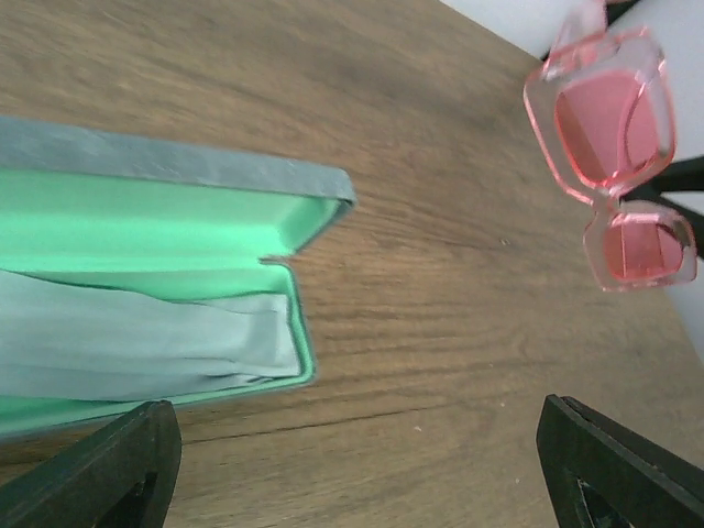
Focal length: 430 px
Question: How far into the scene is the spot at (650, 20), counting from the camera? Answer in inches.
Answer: 26.3 in.

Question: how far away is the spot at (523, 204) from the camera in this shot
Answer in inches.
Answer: 18.1 in.

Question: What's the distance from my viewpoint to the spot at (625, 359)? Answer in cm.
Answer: 43.6 cm.

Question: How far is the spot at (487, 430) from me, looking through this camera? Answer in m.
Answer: 0.285 m.

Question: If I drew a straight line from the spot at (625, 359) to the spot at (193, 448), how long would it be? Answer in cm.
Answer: 42.8 cm.

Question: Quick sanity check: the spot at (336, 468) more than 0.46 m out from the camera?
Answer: No.

